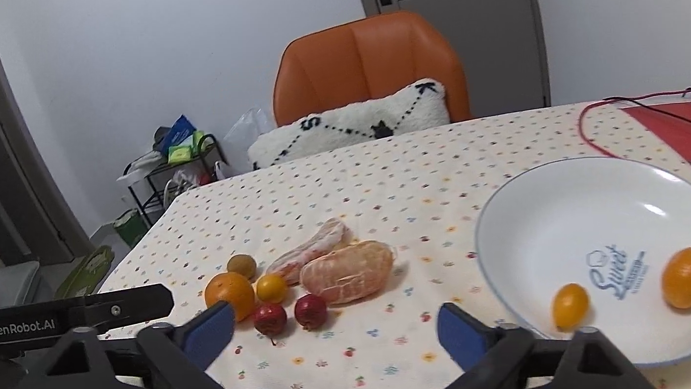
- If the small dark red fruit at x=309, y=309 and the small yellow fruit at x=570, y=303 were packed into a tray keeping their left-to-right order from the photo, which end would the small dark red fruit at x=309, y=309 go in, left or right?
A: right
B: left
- B
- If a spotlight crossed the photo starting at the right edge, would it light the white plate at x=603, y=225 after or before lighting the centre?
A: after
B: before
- B
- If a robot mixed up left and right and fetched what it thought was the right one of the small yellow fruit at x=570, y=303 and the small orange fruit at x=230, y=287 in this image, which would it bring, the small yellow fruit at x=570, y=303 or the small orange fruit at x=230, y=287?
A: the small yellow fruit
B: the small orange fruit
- B
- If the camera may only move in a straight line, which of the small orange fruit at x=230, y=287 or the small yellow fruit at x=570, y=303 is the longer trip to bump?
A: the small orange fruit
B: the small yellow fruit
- A
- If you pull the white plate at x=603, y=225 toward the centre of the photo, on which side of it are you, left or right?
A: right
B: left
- B
